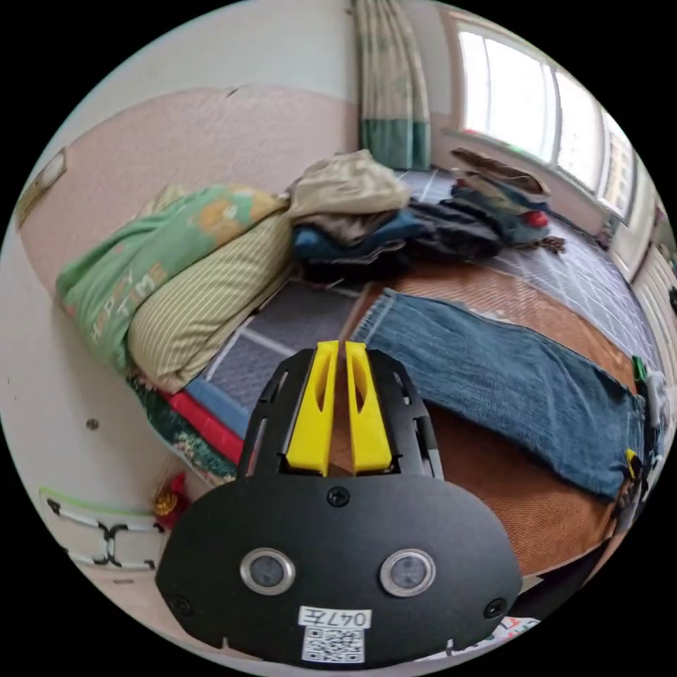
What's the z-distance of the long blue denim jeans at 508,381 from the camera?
Estimated at 34.0 centimetres.

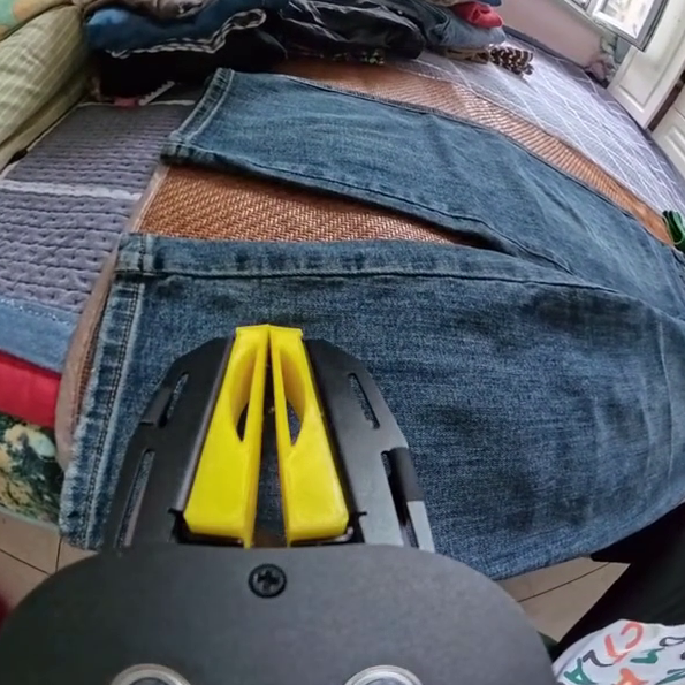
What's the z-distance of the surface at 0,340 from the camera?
Estimated at 18.3 centimetres.

